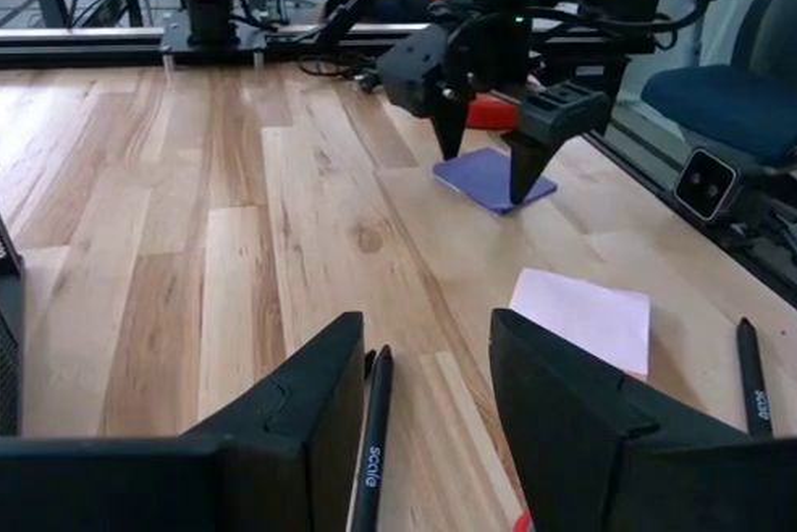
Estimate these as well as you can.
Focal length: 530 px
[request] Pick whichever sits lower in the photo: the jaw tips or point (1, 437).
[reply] Point (1, 437) is lower in the photo.
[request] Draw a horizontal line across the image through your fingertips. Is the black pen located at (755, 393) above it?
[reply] No.
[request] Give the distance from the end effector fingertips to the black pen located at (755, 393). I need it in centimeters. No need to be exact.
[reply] The gap is 25 centimeters.
